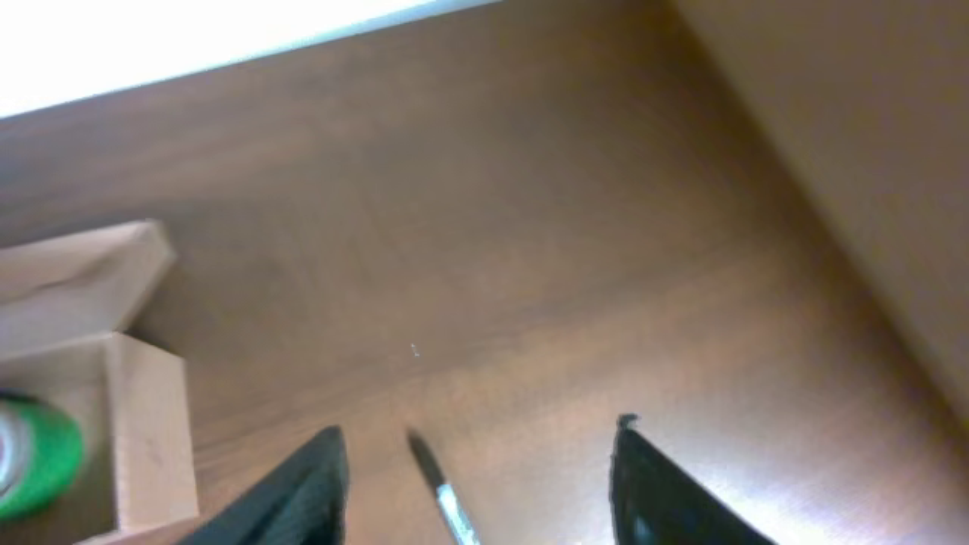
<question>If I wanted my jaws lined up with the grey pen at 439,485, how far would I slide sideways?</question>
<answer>3.5 centimetres to the left</answer>
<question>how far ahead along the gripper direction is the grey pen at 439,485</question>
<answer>22.9 centimetres</answer>
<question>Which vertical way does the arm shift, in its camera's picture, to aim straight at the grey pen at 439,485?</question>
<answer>Down</answer>
